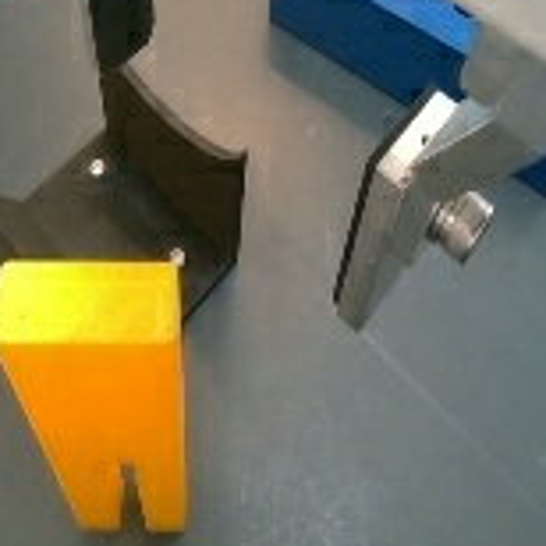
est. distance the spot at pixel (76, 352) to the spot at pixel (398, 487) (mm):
199
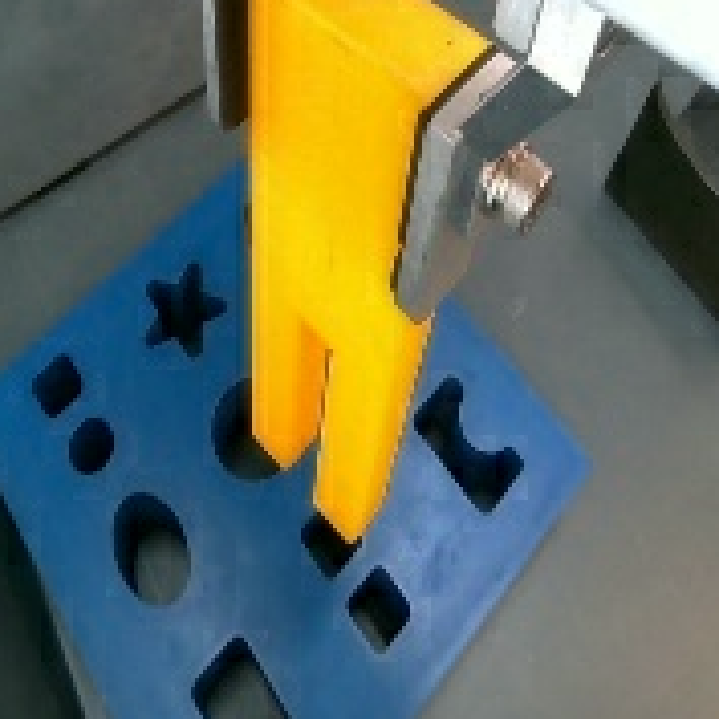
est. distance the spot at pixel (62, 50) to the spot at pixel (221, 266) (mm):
175
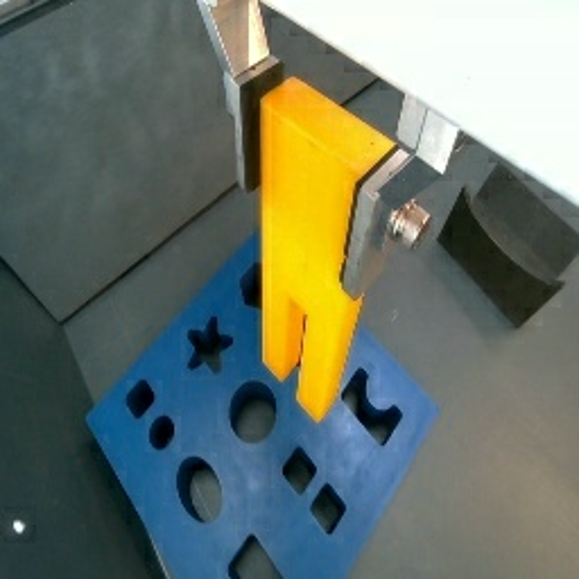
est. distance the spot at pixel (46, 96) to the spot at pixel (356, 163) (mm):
385
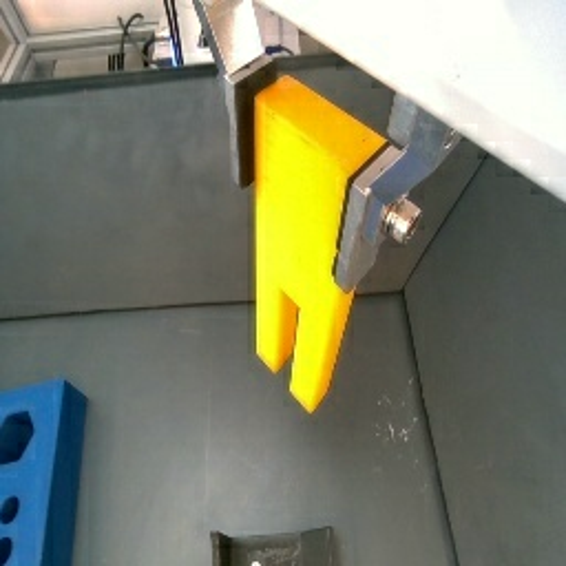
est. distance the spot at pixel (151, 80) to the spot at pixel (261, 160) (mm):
323
